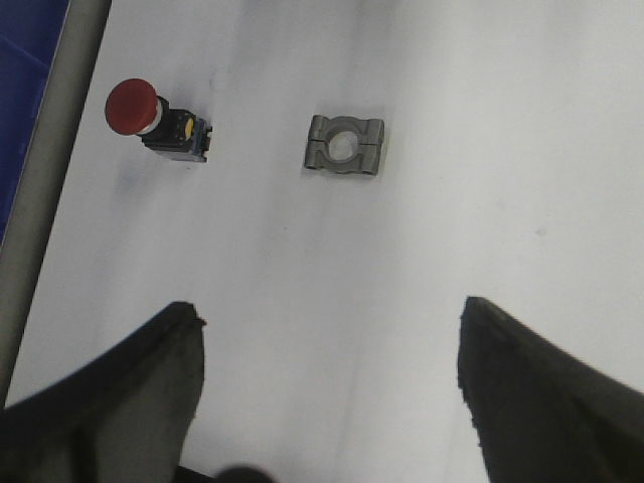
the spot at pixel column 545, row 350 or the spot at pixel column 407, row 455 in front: the spot at pixel column 545, row 350
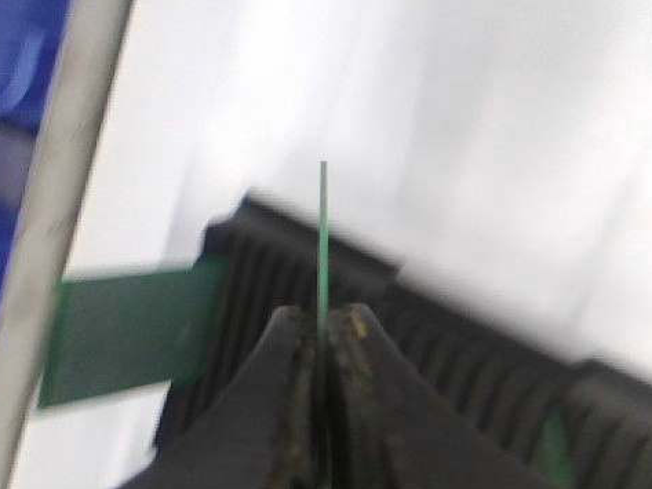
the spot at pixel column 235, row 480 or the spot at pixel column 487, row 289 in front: the spot at pixel column 235, row 480
